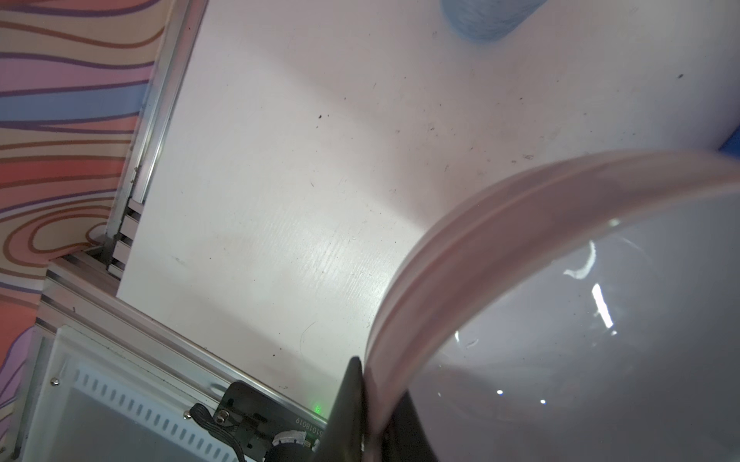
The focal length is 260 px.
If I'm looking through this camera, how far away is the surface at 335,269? roughly 24.1 cm
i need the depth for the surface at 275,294 roughly 25.2 cm
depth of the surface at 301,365 roughly 26.8 cm
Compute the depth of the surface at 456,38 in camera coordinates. roughly 19.2 cm
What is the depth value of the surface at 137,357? roughly 27.9 cm
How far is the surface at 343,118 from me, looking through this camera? roughly 21.1 cm
